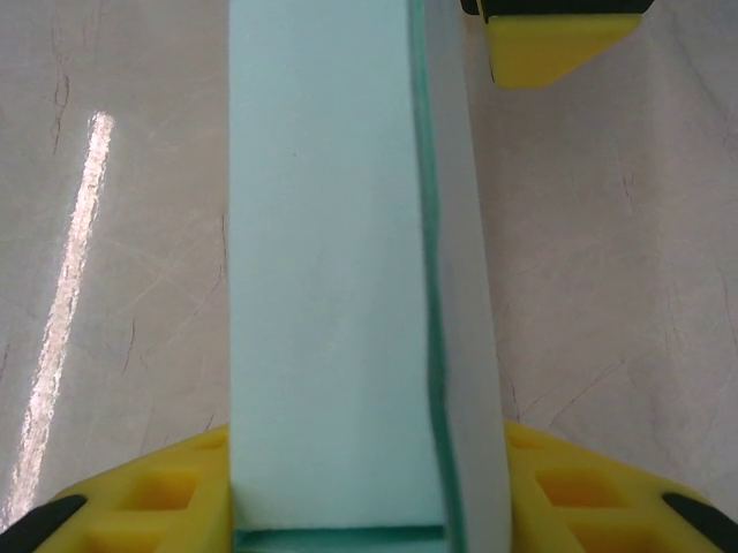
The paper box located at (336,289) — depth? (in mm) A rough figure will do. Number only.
67

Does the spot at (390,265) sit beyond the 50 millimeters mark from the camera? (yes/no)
Yes

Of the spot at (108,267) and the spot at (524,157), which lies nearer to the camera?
spot at (108,267)

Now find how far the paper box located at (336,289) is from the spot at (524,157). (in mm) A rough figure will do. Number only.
164

